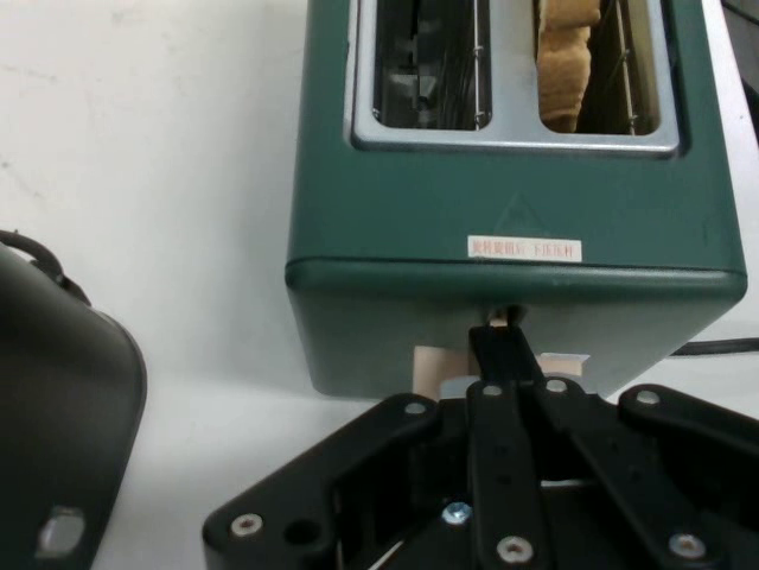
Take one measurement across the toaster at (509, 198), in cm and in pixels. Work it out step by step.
True size: about 12.1 cm
Edge pixels: (294, 198), (732, 198)
Size in pixels = 732 - 294 = 438 px
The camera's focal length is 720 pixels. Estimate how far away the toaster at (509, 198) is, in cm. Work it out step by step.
Distance from the camera = focal length * true size / size in pixels = 720 * 12.1 / 438 = 19.9 cm
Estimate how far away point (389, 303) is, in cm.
20.0
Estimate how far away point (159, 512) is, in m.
0.320
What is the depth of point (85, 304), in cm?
30.1
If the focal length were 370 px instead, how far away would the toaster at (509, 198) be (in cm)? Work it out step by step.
Distance from the camera = focal length * true size / size in pixels = 370 * 12.1 / 438 = 10.2 cm
